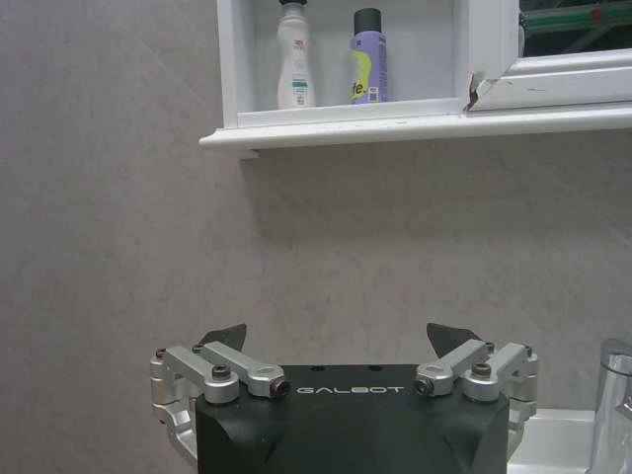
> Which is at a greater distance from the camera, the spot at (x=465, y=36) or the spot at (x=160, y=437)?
The spot at (x=160, y=437)
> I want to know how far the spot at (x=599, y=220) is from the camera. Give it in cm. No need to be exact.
50cm
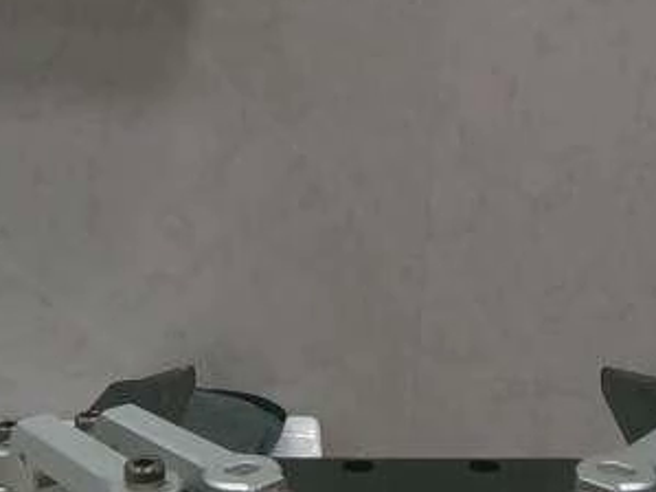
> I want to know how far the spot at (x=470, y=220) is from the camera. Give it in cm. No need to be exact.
66cm
